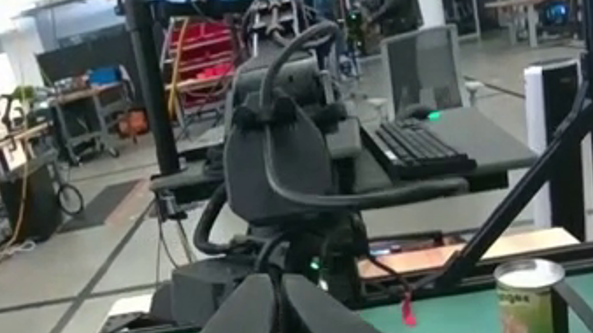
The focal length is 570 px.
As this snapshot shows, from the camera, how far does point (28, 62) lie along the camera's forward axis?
5555 millimetres

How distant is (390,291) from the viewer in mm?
822

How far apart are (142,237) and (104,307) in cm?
101.8

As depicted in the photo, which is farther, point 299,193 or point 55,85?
point 55,85

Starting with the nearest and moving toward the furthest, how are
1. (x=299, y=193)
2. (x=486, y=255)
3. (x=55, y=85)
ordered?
(x=299, y=193) → (x=486, y=255) → (x=55, y=85)

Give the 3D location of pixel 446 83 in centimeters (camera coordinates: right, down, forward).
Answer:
(92.6, -51.9, 375.6)

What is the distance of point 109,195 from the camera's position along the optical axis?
5.32 metres

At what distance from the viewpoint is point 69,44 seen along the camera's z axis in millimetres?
5566

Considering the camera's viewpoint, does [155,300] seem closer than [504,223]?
Yes

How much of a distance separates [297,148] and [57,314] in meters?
3.18

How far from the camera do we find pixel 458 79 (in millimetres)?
3754

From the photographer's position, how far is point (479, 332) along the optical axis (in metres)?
0.71

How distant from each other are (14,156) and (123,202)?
127.9 cm

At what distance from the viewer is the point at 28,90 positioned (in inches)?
210.38

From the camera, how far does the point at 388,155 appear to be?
4.024 feet

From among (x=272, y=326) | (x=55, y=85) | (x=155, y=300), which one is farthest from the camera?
(x=55, y=85)

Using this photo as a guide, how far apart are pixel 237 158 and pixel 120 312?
690 mm

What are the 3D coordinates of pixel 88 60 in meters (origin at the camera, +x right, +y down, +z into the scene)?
(-2.115, -1.081, 5.616)

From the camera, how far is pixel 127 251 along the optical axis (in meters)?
3.82

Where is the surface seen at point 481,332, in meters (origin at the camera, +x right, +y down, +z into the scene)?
(0.222, 0.202, 0.709)

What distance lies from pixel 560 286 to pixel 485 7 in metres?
5.52

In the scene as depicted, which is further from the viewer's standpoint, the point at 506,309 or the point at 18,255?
the point at 18,255

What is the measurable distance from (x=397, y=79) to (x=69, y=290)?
96.68 inches
